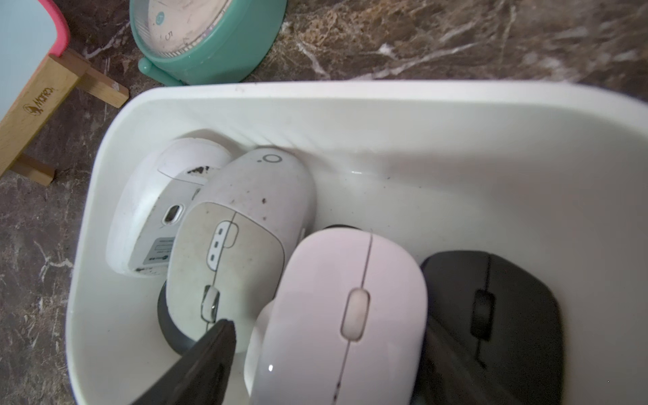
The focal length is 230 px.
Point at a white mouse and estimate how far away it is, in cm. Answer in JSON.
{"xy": [343, 339], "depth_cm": 7.9}
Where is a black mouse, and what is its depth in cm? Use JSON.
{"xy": [496, 308], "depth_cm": 9.0}
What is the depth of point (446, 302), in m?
0.10
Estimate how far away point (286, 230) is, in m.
0.11
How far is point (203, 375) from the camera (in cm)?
7.4
